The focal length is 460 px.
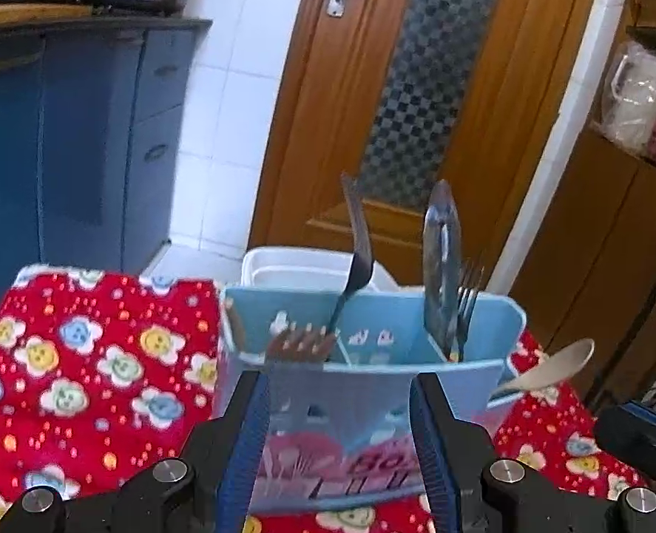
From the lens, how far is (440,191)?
0.257 metres

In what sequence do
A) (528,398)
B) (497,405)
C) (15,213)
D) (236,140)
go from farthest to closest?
(236,140) → (15,213) → (528,398) → (497,405)

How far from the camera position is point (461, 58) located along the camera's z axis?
124.4 centimetres

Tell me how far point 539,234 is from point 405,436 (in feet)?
4.284

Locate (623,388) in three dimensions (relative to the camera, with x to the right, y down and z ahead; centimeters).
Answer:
(62.4, 26.0, 79.7)

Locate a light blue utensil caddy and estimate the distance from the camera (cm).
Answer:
[353, 418], 22.0 cm

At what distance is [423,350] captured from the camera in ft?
0.935

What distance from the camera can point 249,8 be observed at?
1204 mm

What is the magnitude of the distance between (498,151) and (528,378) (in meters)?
1.260

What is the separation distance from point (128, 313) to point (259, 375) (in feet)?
1.060

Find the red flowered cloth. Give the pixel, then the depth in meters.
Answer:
[58,425], 0.269 meters

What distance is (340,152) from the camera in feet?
4.582

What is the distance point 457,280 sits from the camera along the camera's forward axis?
10.62 inches

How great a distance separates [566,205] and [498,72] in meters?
0.459

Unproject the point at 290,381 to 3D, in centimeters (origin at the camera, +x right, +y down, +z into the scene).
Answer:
(-1.7, 5.1, 20.0)

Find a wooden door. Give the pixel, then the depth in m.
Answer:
(450,4), 1.164 m

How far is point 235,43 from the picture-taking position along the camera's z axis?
125.8cm

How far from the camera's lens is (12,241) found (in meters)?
0.615

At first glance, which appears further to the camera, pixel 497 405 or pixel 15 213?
pixel 15 213

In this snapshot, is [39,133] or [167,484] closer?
[167,484]

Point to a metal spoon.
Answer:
[440, 262]

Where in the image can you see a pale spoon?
(553, 366)
